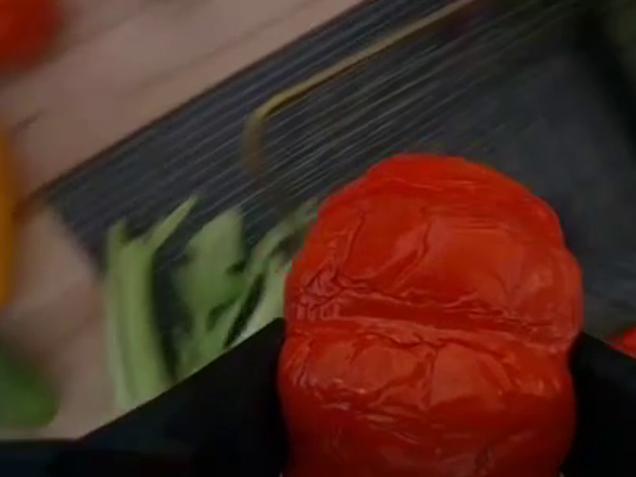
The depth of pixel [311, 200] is 340mm.
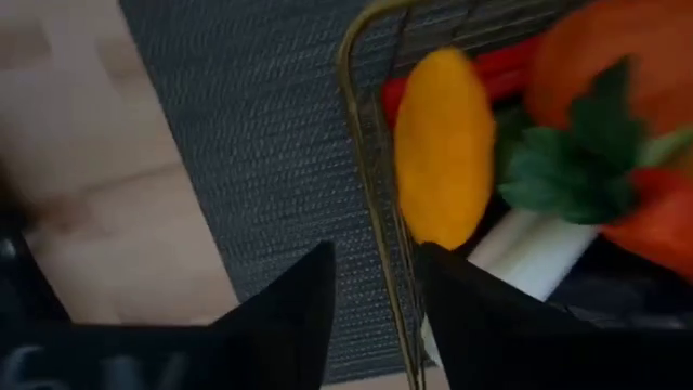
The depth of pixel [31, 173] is 271mm.
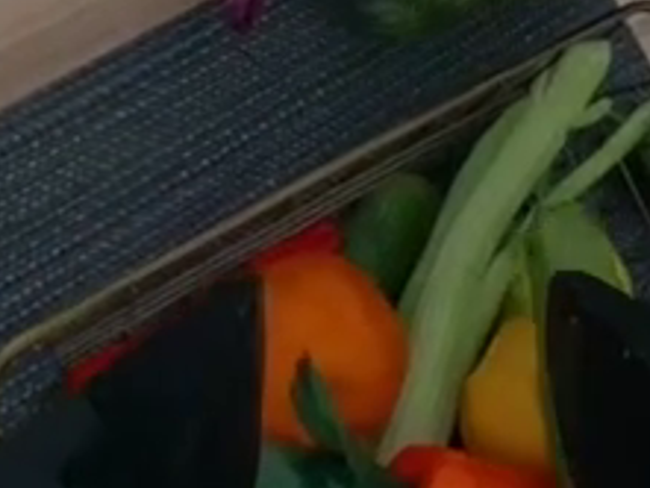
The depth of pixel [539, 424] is 356mm.
